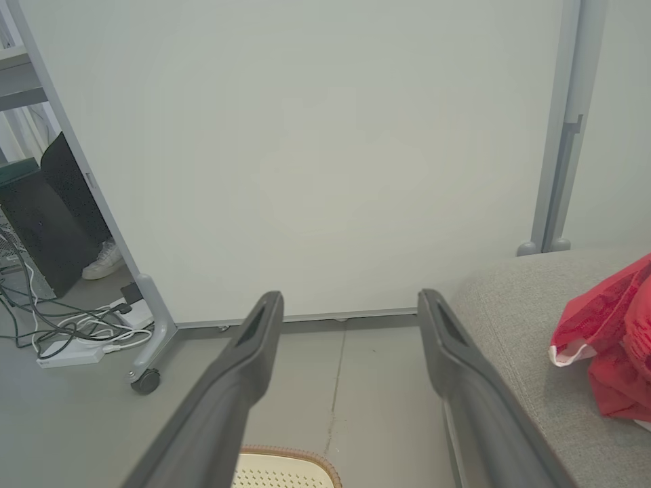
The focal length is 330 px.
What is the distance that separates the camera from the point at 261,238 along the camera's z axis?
0.81 meters

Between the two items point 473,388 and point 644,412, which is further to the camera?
point 644,412

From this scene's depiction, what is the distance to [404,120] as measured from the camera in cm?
66.0

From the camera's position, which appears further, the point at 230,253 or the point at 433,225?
the point at 230,253

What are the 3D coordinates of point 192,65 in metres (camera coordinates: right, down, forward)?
(-0.248, -0.333, 0.659)

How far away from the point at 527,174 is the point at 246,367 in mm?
766

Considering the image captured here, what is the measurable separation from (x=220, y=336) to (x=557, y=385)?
2.984ft

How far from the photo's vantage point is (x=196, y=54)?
0.65 metres

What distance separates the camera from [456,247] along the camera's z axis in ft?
2.52

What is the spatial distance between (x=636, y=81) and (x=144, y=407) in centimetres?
124.5

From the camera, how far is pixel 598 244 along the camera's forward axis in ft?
2.37

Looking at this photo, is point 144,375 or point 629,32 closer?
point 629,32

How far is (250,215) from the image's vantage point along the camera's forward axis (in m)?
0.78

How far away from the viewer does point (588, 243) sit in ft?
2.38

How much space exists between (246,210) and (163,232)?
0.22 meters

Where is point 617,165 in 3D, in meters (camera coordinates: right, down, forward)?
(0.600, -0.165, 0.645)

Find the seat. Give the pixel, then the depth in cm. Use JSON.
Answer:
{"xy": [522, 326], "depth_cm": 35.2}

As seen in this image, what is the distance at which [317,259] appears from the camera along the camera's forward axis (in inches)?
32.19
